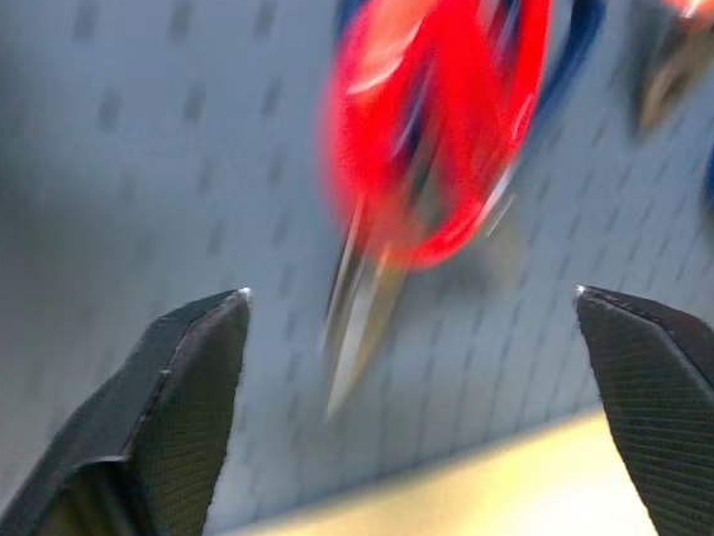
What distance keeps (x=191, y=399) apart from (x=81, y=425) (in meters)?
0.015

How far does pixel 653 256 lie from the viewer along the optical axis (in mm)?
275

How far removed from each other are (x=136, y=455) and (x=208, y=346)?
23 mm

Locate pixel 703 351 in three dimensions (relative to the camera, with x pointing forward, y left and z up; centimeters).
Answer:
(7.1, -5.0, -1.2)

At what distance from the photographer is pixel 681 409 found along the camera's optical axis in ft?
0.227

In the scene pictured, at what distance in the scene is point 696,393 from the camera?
6.6 centimetres

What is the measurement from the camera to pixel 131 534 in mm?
61

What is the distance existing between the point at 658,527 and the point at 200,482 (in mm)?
70

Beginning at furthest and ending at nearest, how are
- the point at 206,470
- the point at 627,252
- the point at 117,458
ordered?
the point at 627,252 → the point at 206,470 → the point at 117,458

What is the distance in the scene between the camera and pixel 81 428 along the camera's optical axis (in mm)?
61

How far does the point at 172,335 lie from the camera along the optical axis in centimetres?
7.7

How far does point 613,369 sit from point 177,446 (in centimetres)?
7.4

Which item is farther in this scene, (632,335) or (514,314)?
(514,314)

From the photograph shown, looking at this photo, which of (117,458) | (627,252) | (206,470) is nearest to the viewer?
(117,458)

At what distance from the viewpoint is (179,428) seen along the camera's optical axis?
2.70 inches

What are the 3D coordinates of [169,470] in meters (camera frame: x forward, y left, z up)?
(0.066, 0.025, -0.027)

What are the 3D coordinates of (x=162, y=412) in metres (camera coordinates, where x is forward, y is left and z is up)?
(0.064, 0.025, -0.018)

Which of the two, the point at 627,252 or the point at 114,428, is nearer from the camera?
the point at 114,428

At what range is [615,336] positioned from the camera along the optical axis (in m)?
0.088

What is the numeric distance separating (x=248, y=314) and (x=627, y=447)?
7.5 centimetres

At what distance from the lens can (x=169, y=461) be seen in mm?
66

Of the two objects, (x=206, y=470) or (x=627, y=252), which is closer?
(x=206, y=470)
